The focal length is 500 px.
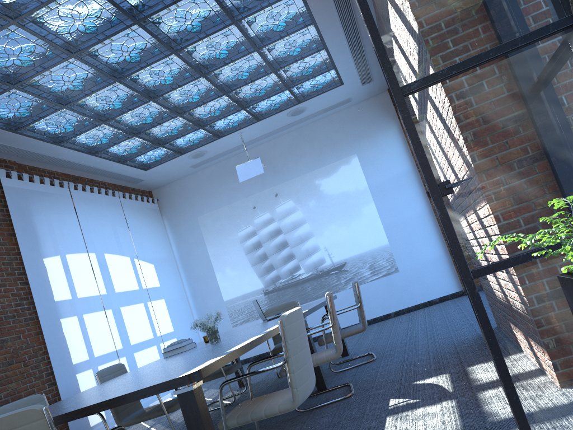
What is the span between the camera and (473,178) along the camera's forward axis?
2066 mm

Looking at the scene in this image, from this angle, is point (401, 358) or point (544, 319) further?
point (401, 358)

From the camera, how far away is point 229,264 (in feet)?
32.7

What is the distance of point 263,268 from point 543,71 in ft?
26.3

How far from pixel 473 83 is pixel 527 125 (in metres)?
0.28

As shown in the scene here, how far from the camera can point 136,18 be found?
15.8 ft

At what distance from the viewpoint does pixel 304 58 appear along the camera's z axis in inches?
270

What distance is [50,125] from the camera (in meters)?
6.31

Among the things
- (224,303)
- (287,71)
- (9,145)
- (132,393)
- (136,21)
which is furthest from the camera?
(224,303)

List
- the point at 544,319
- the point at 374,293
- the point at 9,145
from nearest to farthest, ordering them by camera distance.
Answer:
1. the point at 544,319
2. the point at 9,145
3. the point at 374,293

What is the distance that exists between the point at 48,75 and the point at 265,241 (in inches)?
209

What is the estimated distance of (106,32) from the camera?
4873mm

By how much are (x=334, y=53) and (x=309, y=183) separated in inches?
120

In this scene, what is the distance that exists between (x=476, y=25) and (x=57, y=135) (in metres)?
5.99

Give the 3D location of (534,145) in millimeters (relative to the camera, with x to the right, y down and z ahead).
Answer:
(1004, -360, 2010)

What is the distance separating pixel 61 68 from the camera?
17.0ft

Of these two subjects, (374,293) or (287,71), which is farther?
(374,293)

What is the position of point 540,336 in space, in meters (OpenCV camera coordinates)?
(1.02, 0.41, 1.98)

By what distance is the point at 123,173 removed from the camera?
885 cm

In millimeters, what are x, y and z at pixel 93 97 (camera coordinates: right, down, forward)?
(-2330, -1658, 5976)

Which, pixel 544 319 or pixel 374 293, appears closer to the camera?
pixel 544 319

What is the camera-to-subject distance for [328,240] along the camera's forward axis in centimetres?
947

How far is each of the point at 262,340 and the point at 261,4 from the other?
364 centimetres
